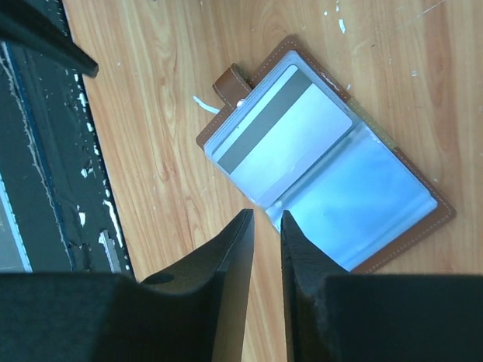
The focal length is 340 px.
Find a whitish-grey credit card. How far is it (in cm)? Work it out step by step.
Position in the image: (296, 123)
Edges: (234, 182), (324, 92)
Apparent size = √((324 - 234)² + (182 - 92)²) = 127 px
Actual size ≈ 8.7 cm
Distance from the camera = focal length × actual size / apparent size = 340 × 8.7 / 127 = 23.3 cm
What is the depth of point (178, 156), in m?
0.26
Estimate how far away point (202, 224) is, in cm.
27.1
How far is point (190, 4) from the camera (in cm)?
23.5
